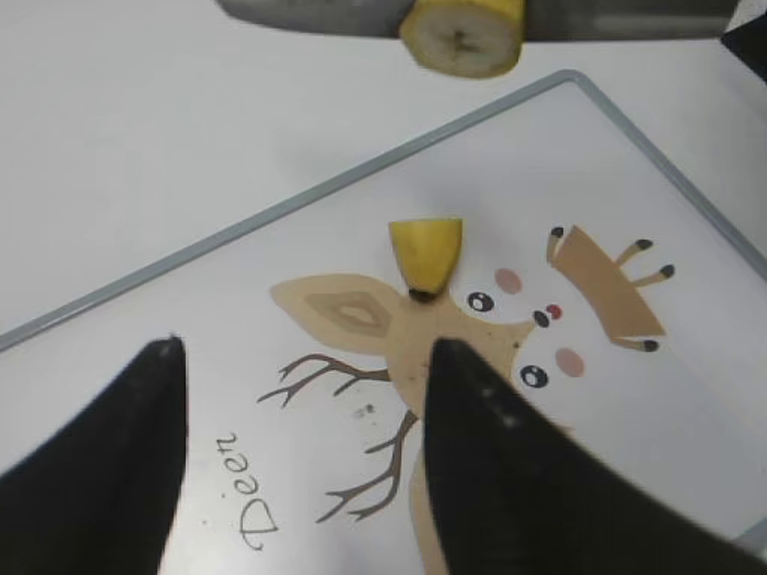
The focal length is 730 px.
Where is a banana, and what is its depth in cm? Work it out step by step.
Location: (462, 30)
Endpoints: (405, 20), (522, 28)
Span in the image = √((522 − 405)² + (28 − 20)²) = 117 px
True span ≈ 3.8 cm
Depth = focal length × true span ÷ span in the image = 730 × 3.8 ÷ 117 = 23.7 cm
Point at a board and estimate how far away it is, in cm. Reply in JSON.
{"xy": [665, 402], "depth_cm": 31.0}
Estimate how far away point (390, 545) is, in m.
0.28
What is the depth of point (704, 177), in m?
0.37
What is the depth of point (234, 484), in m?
0.30
